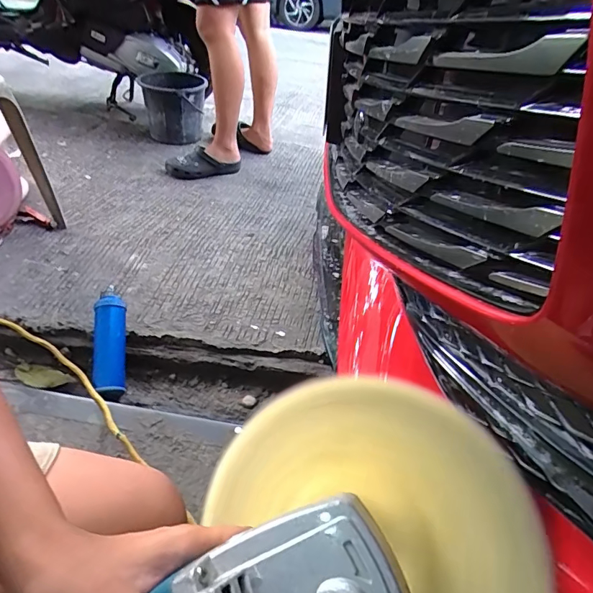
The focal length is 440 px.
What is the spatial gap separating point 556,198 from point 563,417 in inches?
5.14

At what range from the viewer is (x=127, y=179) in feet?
4.932

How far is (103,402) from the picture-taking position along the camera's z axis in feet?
2.651

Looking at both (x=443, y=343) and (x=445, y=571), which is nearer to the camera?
(x=445, y=571)

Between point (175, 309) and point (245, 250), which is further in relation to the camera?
point (245, 250)

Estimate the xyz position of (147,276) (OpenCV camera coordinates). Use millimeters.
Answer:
(-369, -49, 1102)

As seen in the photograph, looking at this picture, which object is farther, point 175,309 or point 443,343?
point 175,309

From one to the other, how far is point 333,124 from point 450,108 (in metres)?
0.337

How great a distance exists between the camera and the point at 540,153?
0.225m

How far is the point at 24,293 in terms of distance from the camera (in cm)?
102.1

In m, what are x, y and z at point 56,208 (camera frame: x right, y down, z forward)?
(-0.658, -0.242, 1.217)

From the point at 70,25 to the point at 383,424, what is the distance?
2027mm

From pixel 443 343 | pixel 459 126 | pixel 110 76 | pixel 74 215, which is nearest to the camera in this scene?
pixel 459 126

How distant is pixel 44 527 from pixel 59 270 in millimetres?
952

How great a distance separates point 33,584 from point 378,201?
0.385 meters

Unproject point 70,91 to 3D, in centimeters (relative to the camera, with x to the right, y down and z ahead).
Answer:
(-109.1, -99.4, 214.7)

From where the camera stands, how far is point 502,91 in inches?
9.38

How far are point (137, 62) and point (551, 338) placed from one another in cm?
188.9

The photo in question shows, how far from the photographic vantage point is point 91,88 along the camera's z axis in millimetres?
2156

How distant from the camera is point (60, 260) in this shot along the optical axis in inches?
44.42

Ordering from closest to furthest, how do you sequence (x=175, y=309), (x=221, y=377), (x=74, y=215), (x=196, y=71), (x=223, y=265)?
(x=221, y=377) → (x=175, y=309) → (x=223, y=265) → (x=74, y=215) → (x=196, y=71)

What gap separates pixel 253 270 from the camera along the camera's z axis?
115.8cm

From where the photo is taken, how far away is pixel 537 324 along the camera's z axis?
25.2 centimetres
